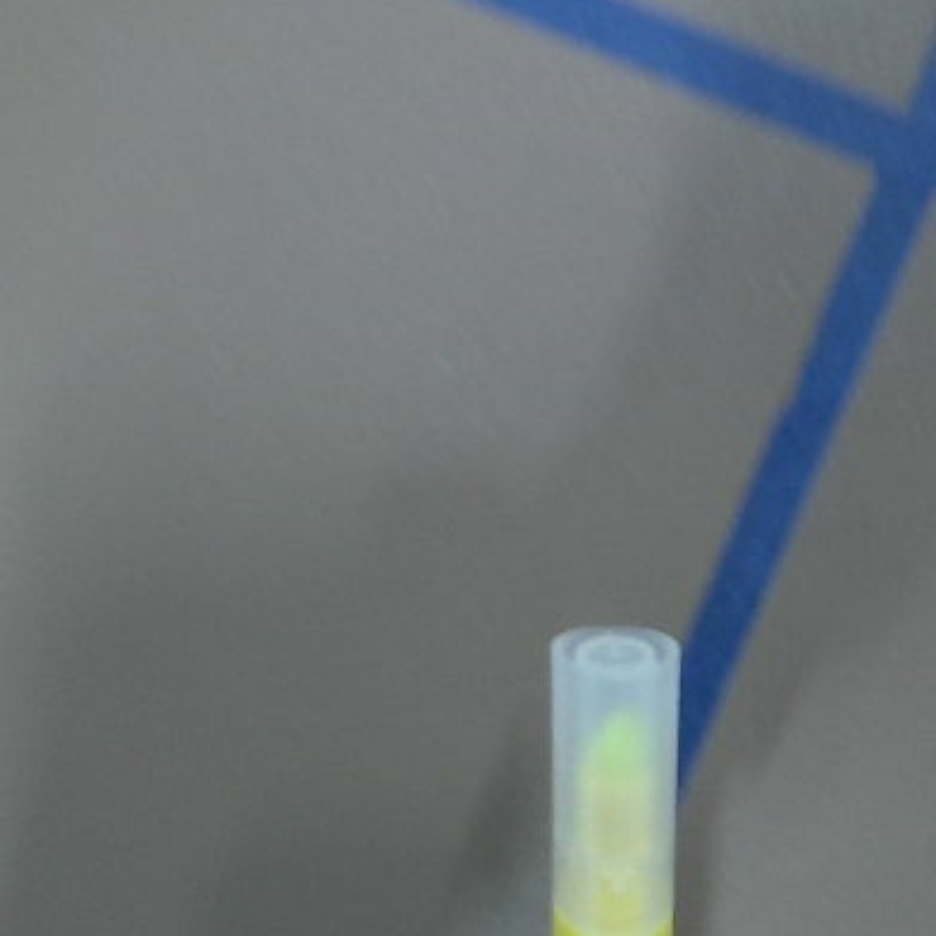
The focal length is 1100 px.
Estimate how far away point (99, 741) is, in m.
0.212
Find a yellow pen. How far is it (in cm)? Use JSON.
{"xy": [614, 674], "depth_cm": 13.7}
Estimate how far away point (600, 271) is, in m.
0.195
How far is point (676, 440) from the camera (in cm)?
19.7
